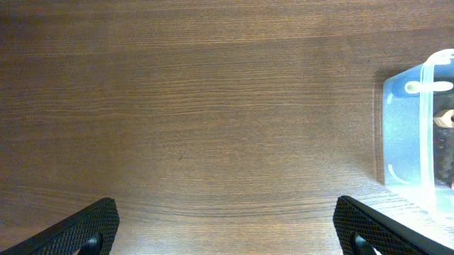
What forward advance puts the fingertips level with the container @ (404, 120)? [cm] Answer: 23.5 centimetres.
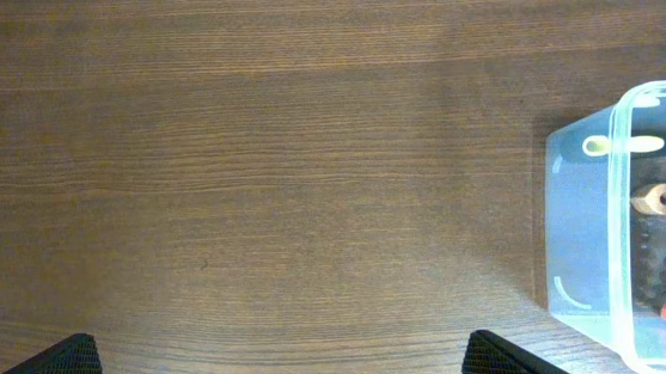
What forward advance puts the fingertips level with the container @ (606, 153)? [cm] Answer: 17.0 centimetres.
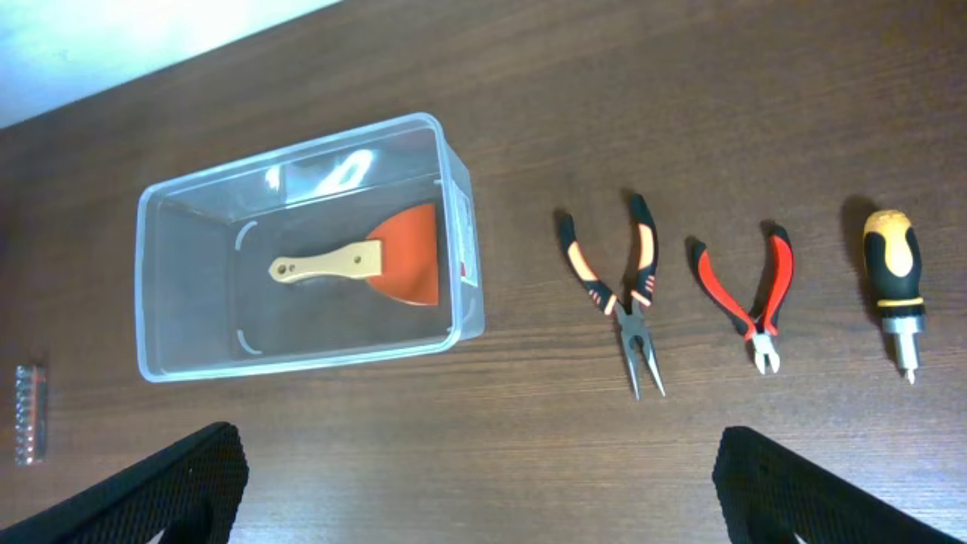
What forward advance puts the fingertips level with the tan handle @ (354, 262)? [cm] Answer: 36.3 centimetres.
